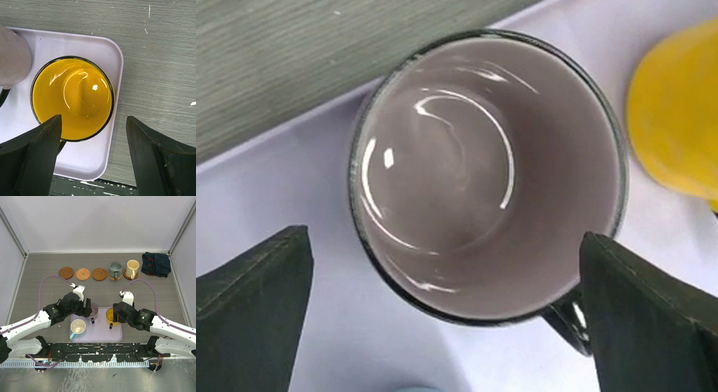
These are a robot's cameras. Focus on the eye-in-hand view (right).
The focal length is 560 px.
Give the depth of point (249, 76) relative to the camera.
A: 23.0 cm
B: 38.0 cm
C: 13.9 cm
A
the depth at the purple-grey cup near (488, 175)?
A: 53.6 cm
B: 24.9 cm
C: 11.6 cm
B
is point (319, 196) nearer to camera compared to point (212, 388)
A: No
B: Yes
A
